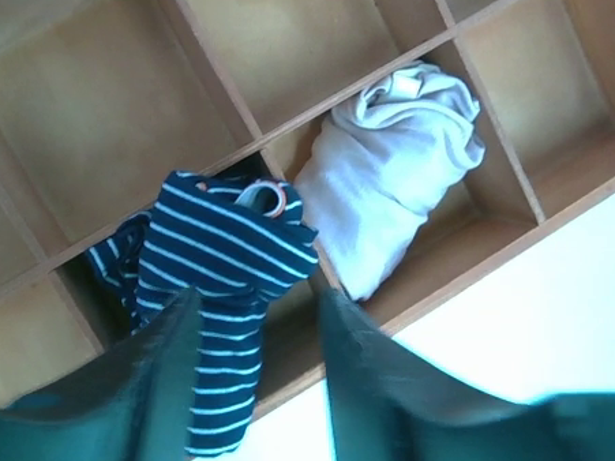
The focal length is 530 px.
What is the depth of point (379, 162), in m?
0.232
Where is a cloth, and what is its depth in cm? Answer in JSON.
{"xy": [394, 145], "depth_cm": 23.3}
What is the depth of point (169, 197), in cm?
19.6
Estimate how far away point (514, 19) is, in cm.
27.4
